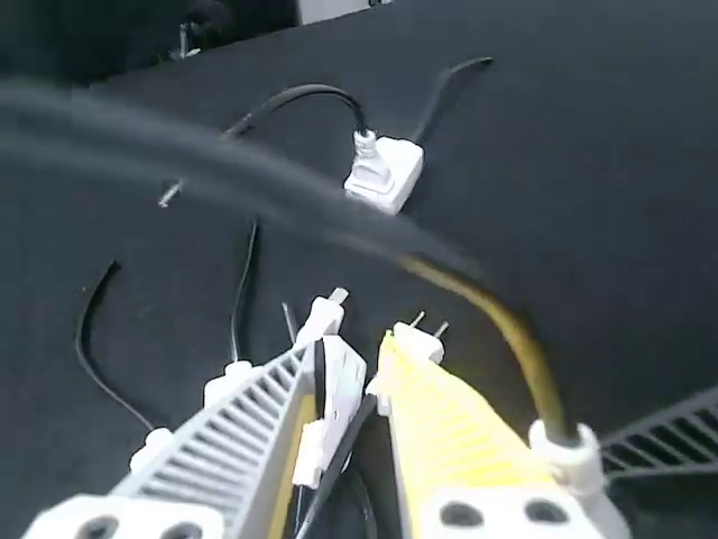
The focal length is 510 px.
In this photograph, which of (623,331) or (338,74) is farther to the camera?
(338,74)

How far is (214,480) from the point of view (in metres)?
0.081

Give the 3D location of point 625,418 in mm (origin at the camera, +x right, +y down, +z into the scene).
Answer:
(112, 62, 207)

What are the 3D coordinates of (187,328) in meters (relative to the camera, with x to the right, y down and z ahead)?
(-0.077, 0.031, 0.247)

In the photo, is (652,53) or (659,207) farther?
(652,53)

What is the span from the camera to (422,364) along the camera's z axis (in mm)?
116

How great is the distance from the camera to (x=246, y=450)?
8.8 cm

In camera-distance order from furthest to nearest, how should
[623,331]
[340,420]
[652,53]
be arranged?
[652,53] → [623,331] → [340,420]

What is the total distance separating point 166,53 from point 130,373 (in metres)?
0.338

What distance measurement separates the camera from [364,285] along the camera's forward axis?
0.255 metres

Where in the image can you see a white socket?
(333, 386)

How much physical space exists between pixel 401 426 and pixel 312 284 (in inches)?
6.40

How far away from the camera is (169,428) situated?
0.718 feet

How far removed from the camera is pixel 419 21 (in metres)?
0.400

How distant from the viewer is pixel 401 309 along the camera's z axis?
24.5cm

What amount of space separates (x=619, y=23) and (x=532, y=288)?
252 millimetres

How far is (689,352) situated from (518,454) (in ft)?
0.599

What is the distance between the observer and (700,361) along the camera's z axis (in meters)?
0.218
